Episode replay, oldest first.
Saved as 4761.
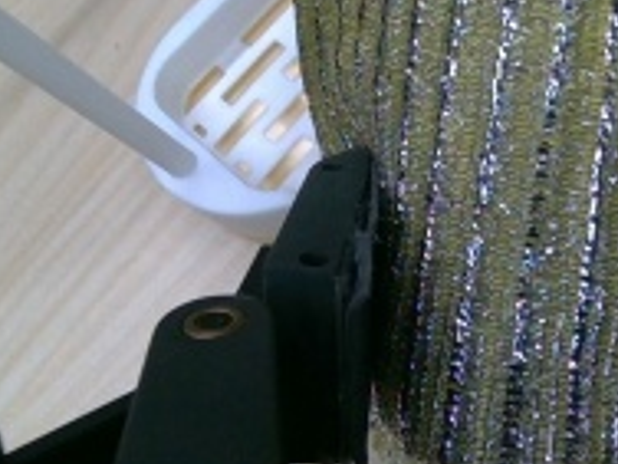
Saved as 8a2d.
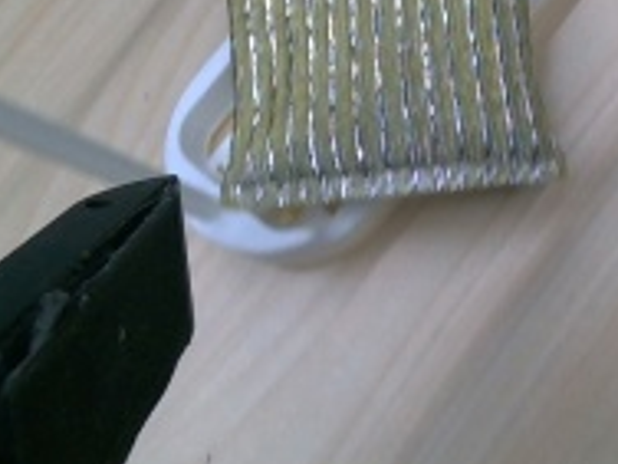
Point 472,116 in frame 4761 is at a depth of 7.9 cm.
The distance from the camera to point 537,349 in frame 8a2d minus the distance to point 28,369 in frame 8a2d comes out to 11.9 cm.
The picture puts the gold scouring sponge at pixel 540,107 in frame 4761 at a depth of 7.5 cm.
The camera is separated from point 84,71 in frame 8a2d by 26.9 cm.
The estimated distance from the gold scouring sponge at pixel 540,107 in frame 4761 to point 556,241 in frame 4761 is 1.5 cm.
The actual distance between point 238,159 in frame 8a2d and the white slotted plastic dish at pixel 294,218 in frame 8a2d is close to 2.2 cm.
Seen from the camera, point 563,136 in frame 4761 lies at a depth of 7.5 cm.
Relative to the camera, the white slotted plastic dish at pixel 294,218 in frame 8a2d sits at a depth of 19.8 cm.
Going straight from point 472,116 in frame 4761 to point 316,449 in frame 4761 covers 4.1 cm.
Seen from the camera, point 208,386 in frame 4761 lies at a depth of 6.6 cm.
